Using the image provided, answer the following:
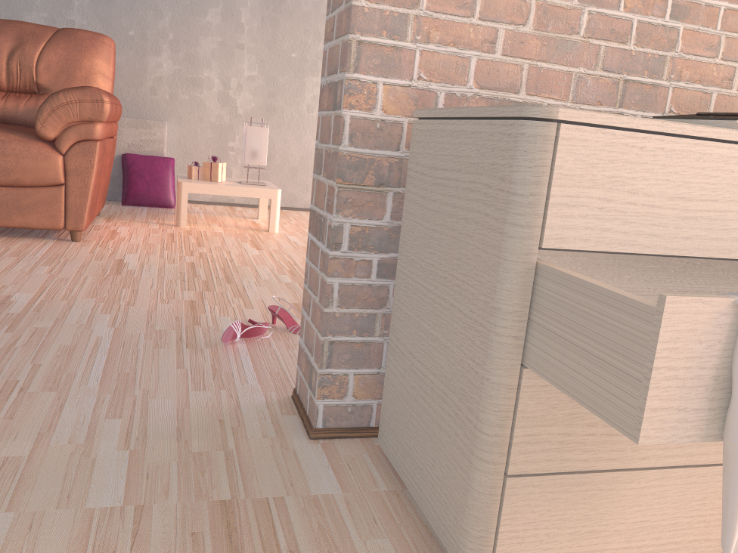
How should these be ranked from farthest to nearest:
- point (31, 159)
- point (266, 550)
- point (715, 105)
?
1. point (31, 159)
2. point (715, 105)
3. point (266, 550)

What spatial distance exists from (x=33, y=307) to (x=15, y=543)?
116 centimetres

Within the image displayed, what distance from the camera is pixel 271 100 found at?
463 cm

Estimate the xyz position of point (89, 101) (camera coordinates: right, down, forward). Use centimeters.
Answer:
(-114, -72, 274)

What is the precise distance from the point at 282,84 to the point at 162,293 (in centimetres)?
282

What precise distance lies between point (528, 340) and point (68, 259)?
218 cm

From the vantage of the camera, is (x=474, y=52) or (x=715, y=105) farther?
(x=715, y=105)

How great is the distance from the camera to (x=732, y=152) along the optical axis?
2.69 feet

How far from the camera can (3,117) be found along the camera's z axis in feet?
10.5

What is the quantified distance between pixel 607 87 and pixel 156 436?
1.05 metres

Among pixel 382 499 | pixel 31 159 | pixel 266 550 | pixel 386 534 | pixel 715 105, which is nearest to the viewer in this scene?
pixel 266 550

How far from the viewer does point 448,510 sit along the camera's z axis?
0.91m

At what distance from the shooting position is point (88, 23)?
4221 mm

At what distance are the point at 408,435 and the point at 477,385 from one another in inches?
10.4

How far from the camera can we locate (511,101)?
1.21 m

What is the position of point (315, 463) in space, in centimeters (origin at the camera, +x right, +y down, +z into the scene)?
(-9, 32, 116)

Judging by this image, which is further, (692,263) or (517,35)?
(517,35)

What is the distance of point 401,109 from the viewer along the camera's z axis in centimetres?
116

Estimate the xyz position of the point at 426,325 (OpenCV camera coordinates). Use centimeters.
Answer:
(9, 7, 101)

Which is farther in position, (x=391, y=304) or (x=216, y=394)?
(x=216, y=394)

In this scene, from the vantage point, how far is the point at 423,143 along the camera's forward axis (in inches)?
41.6

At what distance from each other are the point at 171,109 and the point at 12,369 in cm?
335

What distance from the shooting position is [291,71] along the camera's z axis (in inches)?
182
